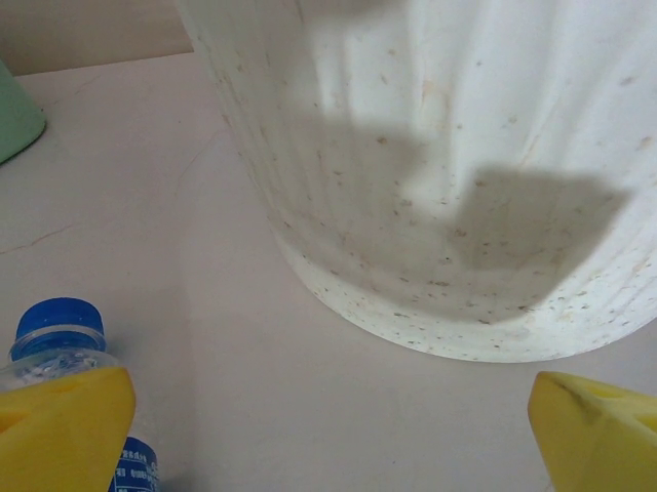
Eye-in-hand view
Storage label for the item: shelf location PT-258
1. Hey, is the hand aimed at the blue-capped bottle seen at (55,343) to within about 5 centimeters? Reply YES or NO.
NO
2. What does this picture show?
A large, speckled white ribbed container stands on a pale surface near a clear plastic bottle, with two yellow gripper fingers at the edges and part of a green object at the left.
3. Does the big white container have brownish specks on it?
Yes, it does.
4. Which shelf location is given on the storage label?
The shelf location is PT-258.
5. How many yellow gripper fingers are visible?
Two
